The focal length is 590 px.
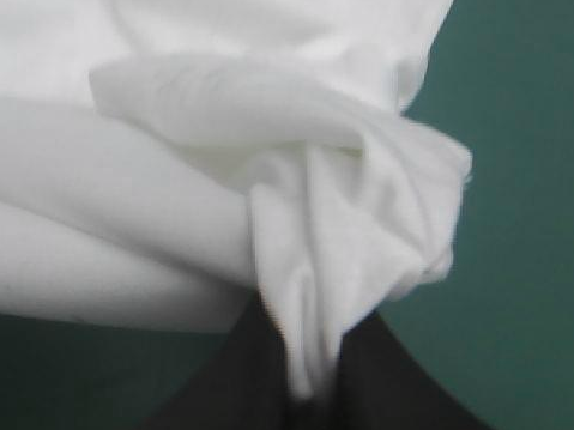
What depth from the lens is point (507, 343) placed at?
28.6 centimetres

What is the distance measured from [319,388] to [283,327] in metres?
0.01

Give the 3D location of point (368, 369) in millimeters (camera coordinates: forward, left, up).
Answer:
(85, -11, -21)

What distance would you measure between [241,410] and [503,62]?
0.864 feet

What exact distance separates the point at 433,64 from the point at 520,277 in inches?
4.42

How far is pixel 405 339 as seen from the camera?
0.928 feet

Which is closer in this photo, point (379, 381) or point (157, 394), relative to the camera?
point (379, 381)

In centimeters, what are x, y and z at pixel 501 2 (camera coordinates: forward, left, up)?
(29.1, -10.9, 10.7)

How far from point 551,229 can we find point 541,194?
18 millimetres

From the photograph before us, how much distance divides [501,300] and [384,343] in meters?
0.21

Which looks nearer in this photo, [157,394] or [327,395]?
[327,395]

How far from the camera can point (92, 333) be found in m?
0.27

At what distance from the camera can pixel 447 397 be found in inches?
3.12

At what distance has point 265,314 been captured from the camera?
0.330 ft

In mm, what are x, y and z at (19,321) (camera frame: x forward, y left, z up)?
(271, 117, -46)

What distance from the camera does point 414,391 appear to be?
80mm

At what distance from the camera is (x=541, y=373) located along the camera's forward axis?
28.6 cm

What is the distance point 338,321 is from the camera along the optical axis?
0.10m

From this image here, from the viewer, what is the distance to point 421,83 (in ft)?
0.94

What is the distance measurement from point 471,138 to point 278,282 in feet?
0.67
